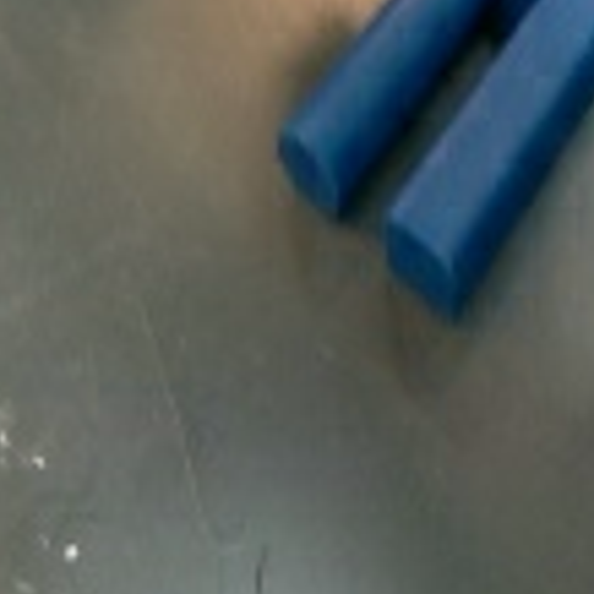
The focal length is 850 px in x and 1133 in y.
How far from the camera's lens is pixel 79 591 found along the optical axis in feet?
0.449

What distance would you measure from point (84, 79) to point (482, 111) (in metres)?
0.082

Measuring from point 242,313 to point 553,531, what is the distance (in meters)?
0.059

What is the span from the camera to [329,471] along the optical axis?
0.138m

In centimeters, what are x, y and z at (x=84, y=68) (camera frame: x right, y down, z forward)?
(-4.2, -3.5, 17.8)

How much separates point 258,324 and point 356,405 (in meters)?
0.021

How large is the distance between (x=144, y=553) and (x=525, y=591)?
58 millimetres

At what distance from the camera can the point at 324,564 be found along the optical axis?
0.436 ft

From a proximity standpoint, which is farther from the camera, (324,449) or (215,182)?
(215,182)

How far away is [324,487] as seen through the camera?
137 mm

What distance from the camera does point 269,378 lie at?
146mm

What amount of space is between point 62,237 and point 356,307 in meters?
0.055

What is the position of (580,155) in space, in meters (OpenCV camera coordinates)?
(0.054, -0.020, 0.155)

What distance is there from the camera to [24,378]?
152 millimetres

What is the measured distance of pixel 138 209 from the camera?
163 mm

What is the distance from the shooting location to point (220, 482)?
0.140 meters

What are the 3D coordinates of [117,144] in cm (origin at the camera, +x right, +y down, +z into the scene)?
(-3.4, -2.2, 17.0)

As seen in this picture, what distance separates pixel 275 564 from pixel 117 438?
3.1cm

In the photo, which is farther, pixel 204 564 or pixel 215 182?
pixel 215 182

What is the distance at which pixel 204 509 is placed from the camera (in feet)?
0.456

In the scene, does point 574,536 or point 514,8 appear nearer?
point 574,536
